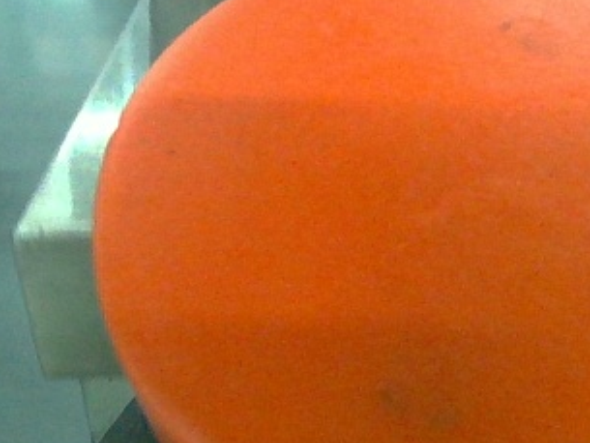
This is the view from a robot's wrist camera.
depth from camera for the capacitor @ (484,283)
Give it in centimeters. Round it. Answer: Around 6 centimeters.
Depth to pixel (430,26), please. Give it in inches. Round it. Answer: Around 3 inches.
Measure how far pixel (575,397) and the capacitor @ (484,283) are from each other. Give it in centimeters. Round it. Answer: Around 1 centimeter.
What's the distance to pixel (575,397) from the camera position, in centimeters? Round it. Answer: Around 6 centimeters.
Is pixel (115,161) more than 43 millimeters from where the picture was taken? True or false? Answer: True.
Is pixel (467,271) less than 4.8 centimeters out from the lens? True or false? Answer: False.
